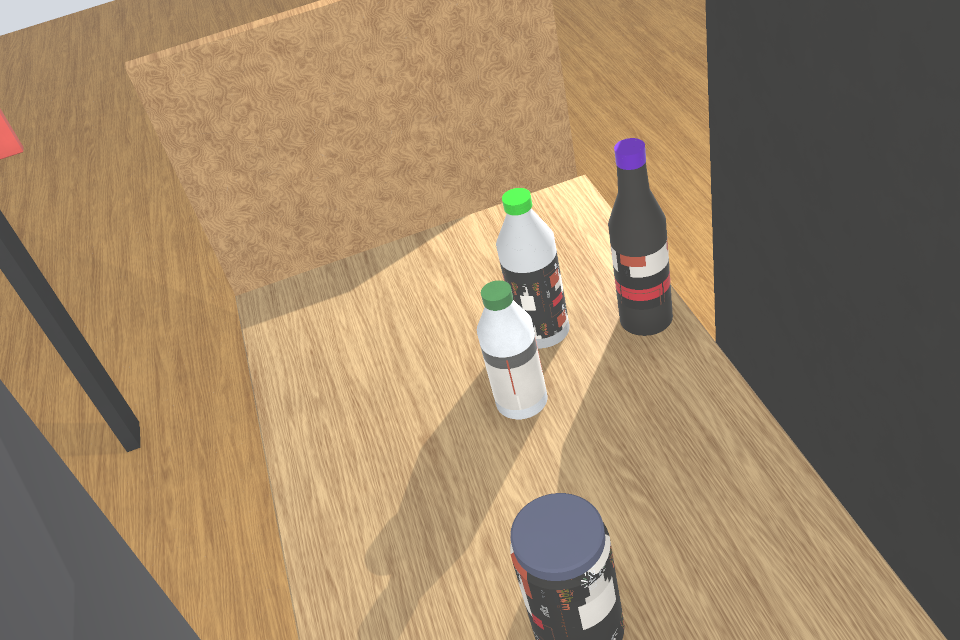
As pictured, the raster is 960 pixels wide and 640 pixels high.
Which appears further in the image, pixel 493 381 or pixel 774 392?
pixel 774 392

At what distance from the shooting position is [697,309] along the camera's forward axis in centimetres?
240.5

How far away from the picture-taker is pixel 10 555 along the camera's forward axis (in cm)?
109.3

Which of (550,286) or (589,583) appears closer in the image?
(589,583)

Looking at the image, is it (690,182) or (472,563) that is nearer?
(472,563)

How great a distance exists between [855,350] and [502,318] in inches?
19.40

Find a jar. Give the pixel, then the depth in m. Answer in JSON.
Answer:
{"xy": [566, 570], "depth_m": 0.691}

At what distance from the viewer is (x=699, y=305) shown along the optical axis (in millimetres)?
2414

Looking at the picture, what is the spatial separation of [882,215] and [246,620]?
1.538 meters

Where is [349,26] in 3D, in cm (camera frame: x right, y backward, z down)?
(-15.9, -115.4, -35.8)

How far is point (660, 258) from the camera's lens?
0.993 meters

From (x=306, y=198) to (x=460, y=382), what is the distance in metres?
0.386

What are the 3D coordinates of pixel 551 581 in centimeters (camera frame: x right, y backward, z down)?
(5.3, -70.3, 19.4)

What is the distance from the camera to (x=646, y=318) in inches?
41.02

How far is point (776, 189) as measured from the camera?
1205mm

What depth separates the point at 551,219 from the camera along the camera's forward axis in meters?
1.249

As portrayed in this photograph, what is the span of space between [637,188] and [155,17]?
4206 millimetres

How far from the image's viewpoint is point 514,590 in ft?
2.811
